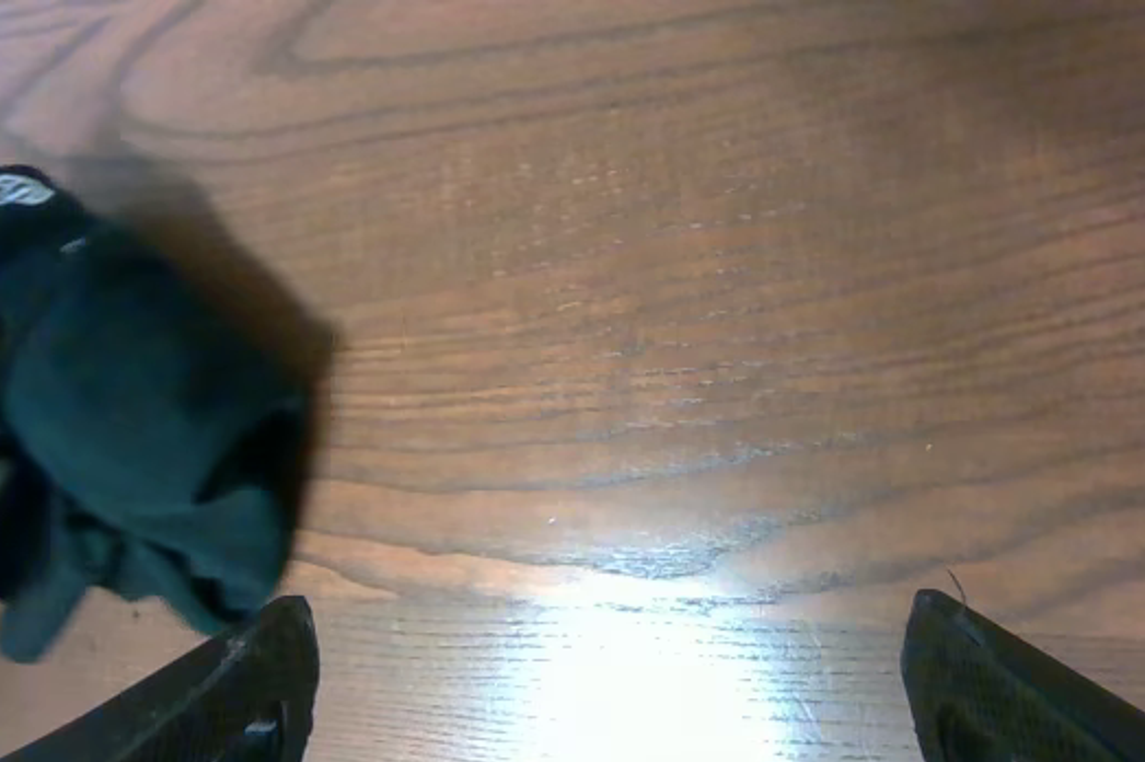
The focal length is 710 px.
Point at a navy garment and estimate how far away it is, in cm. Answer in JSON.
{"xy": [145, 408], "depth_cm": 28.5}
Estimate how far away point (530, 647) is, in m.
0.287
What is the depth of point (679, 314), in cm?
26.2
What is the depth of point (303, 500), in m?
0.325
